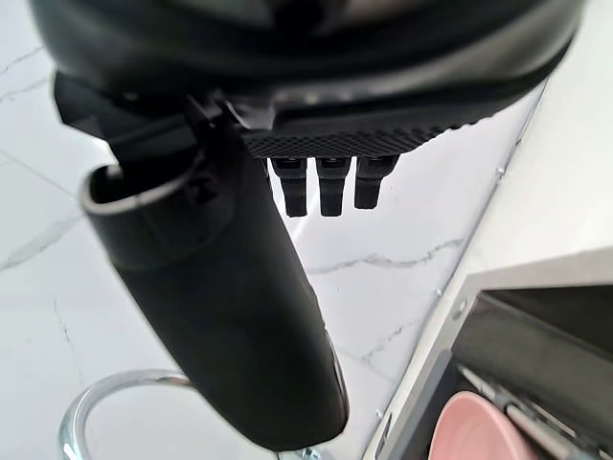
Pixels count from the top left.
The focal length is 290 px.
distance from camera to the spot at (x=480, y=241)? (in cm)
Approx. 40.7 cm
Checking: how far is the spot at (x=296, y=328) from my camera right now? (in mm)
Approx. 66 mm
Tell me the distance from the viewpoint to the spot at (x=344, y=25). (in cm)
Approx. 4.0 cm
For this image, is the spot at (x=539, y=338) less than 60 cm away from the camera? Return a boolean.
True
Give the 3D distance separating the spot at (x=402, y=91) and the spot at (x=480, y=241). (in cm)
Approx. 42.2 cm
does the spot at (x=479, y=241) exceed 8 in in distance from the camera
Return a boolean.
True
